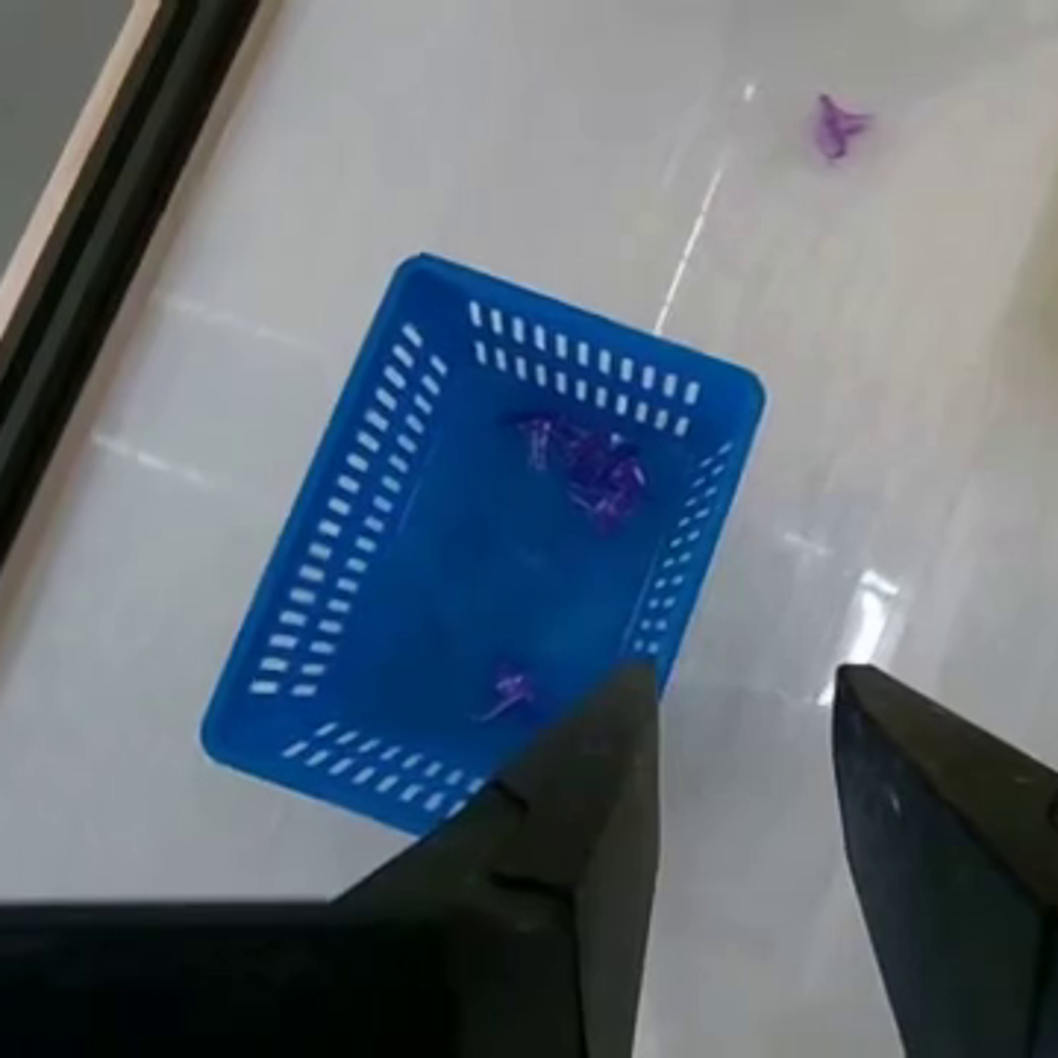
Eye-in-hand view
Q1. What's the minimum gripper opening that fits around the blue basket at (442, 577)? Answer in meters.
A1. 0.113 m

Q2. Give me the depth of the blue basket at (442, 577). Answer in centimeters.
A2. 31.6 cm

